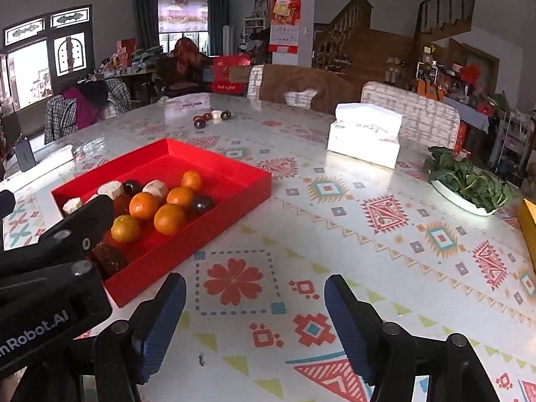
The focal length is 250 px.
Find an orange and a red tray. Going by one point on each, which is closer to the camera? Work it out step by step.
Orange: at (171, 218), depth ≈ 24.7 cm
Red tray: at (159, 251), depth ≈ 20.7 cm
Compare the depths: 20.7 < 24.7
Closer to the camera: red tray
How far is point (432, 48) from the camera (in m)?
1.781
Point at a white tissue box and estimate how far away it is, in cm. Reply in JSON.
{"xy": [356, 140], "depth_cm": 42.4}
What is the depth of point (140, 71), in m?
3.054
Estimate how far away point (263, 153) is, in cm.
44.7
